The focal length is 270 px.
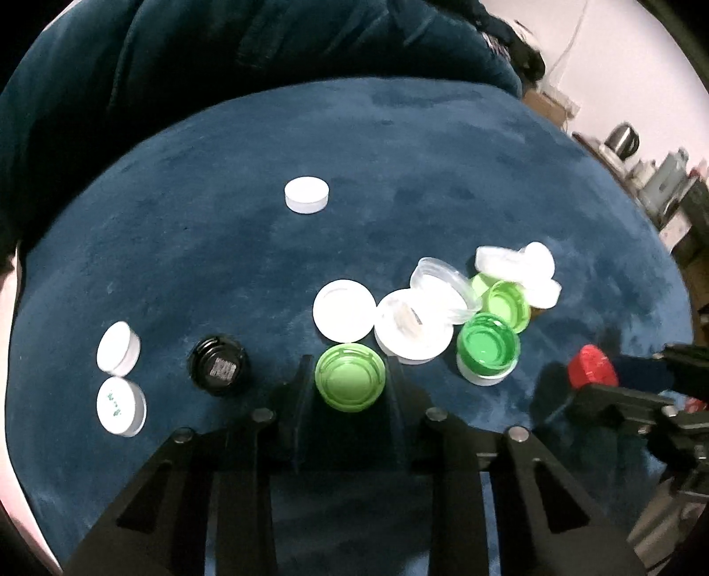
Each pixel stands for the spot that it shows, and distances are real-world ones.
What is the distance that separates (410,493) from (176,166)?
33.5 centimetres

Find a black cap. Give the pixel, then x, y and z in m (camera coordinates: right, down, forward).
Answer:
(217, 365), at (-0.069, 0.036, 0.125)

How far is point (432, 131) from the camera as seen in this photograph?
0.288 metres

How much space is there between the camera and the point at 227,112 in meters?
0.282

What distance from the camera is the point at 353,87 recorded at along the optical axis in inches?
13.68

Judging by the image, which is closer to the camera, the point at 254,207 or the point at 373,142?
the point at 254,207

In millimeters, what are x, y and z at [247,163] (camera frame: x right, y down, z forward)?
(-99, -124, 222)

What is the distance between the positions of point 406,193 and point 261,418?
0.200 metres

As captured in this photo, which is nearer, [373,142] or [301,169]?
[301,169]

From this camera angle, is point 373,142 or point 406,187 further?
point 373,142

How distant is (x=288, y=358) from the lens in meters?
0.137

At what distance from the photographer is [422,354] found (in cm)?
12.6

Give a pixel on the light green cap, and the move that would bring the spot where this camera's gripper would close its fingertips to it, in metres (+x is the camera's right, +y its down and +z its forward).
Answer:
[350, 378], offset (-0.001, 0.003, -0.012)

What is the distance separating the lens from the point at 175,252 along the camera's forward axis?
0.167m

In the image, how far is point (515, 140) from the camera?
1.056 ft

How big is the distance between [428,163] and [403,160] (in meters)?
0.026

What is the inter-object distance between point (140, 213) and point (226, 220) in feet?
0.331

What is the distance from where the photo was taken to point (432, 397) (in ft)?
0.426

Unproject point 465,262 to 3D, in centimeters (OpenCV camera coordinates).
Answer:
(7.9, -2.3, 18.2)
